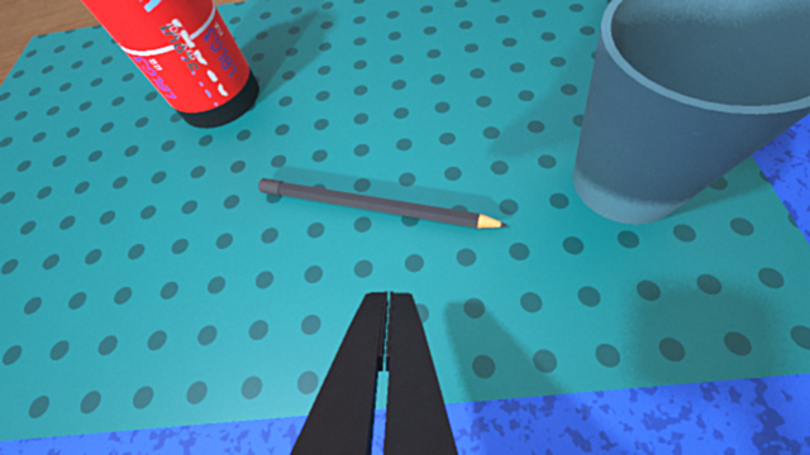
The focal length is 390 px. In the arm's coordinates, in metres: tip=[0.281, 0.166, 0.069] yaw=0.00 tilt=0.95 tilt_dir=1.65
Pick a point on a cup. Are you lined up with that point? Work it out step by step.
Cup: pixel (673, 133)
Where the gripper would land if it went straight down: (407, 336)
Gap right in the picture ≈ 0.095 m
Gap up in the picture ≈ 0.047 m
Picture right, in the arm's axes = (cos(yaw), sin(yaw)) = (cos(0.00), sin(0.00)) = (1.000, 0.000)
Picture up, in the arm's axes = (-sin(yaw), cos(yaw)) = (0.000, 1.000)
Move = gap right × picture right + gap up × picture up = 0.095 × (1.000, 0.000) + 0.047 × (0.000, 1.000) = (0.095, 0.047) m
New position = tip + move = (0.281, 0.166) + (0.095, 0.047) = (0.376, 0.213) m
Distance to move = √(0.095² + 0.047²) = 0.106 m
Lined up (within 0.02 m)? 0.106 ≥ 0.02, so no
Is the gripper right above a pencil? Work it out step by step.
Pencil: pixel (379, 204)
Where the gripper would land if it went straight down: (407, 336)
Gap right in the picture ≈ -0.014 m
Gap up in the picture ≈ 0.067 m
Picture right, in the arm's axes = (cos(yaw), sin(yaw)) = (cos(0.00), sin(0.00)) = (1.000, 0.000)
Picture up, in the arm's axes = (-sin(yaw), cos(yaw)) = (0.000, 1.000)
Move = gap right × picture right + gap up × picture up = -0.014 × (1.000, 0.000) + 0.067 × (0.000, 1.000) = (-0.014, 0.067) m
New position = tip + move = (0.281, 0.166) + (-0.014, 0.067) = (0.267, 0.233) m
Distance to move = √((-0.014)² + 0.067²) = 0.068 m
Lined up (within 0.02 m)? 0.068 ≥ 0.02, so no
